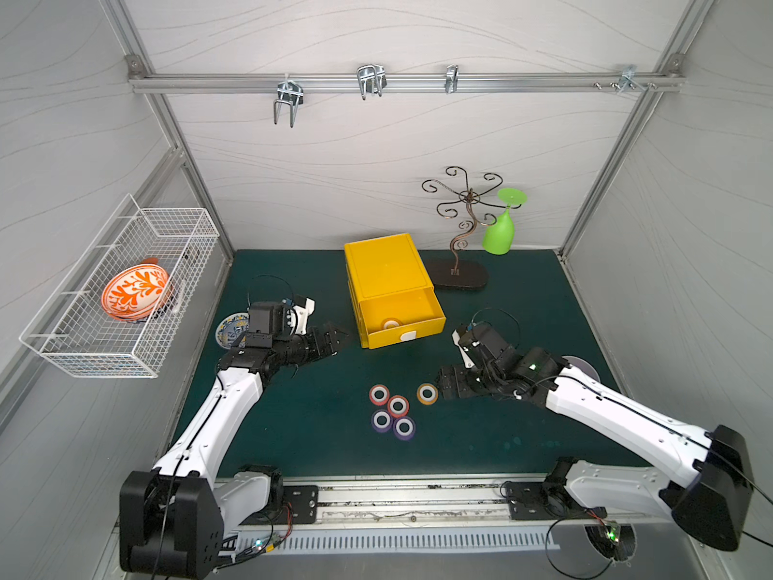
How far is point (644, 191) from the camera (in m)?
0.912
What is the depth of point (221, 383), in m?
0.535
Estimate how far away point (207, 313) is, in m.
1.132
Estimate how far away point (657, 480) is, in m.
0.504
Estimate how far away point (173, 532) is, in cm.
38.9
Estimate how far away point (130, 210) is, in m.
0.769
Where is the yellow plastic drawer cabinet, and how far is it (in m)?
(393, 293), 0.825 m
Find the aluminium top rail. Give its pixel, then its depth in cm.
(145, 82), 79.3 cm
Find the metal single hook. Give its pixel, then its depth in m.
(451, 82), 0.796 m
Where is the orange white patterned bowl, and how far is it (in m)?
(131, 293), 0.679 m
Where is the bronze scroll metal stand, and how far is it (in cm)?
(456, 270), 116.2 cm
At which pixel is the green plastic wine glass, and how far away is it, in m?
(497, 237), 0.973 m
